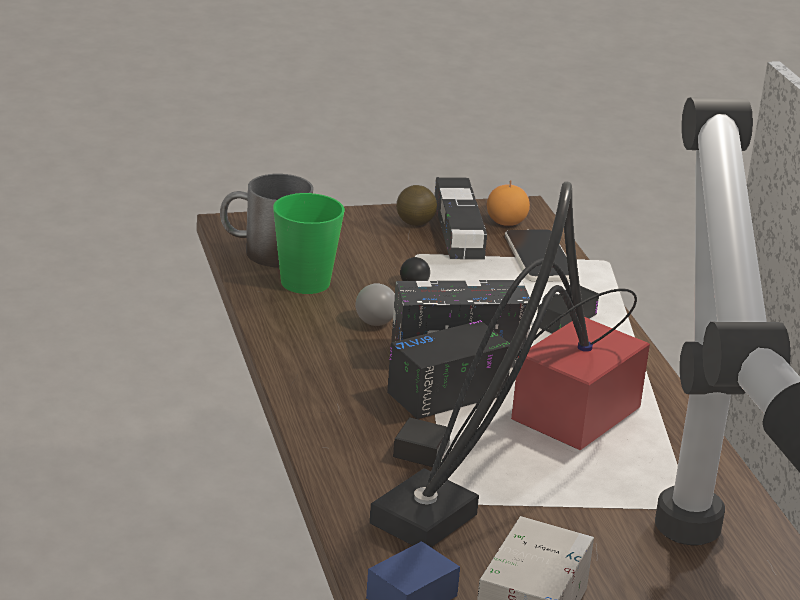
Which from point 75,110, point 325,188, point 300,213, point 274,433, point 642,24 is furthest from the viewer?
point 642,24

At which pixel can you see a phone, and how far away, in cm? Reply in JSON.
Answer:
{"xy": [535, 249], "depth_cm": 249.6}

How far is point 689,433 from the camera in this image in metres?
1.878

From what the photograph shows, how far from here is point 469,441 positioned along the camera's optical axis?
1874mm

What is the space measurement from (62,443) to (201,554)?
445mm

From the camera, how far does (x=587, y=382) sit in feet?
6.651

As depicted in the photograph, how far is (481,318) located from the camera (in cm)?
218.4

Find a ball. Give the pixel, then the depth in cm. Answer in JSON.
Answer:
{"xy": [416, 205], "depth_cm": 252.1}

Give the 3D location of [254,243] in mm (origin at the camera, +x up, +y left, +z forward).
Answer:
(75, 192, 2415)

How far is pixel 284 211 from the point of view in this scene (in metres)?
2.364

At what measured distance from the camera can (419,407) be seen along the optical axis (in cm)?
209.7

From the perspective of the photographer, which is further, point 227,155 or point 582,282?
point 227,155

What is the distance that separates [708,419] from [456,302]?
0.416 m

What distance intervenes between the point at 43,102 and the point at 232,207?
81.7 centimetres

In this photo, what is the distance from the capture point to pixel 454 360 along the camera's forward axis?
2094 mm

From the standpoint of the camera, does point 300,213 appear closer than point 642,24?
Yes

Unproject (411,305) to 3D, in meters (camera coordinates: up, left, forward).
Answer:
(-0.007, -0.014, 2.161)

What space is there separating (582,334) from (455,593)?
0.396 m

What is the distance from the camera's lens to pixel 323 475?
199.0 centimetres
